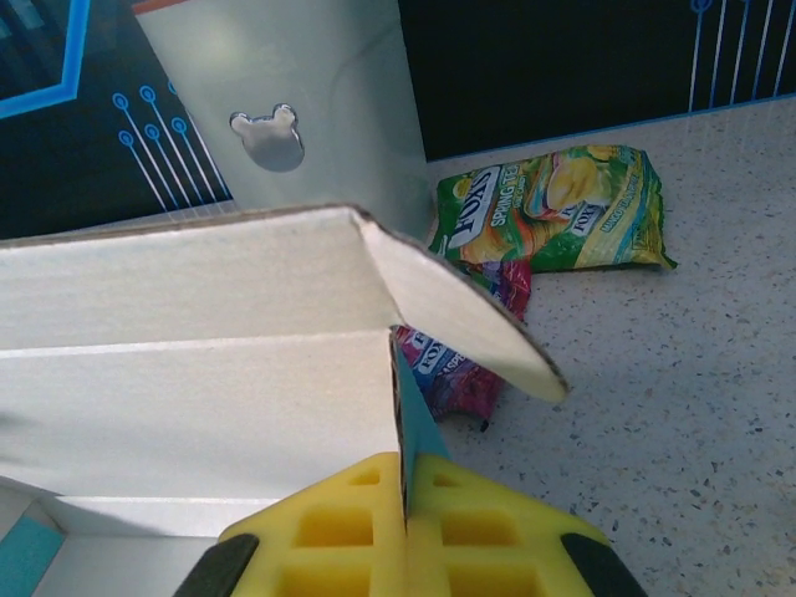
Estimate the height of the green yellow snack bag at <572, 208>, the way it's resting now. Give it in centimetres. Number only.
4.4
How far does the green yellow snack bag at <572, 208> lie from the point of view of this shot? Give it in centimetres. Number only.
31.0
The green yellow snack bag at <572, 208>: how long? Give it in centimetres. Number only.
15.6
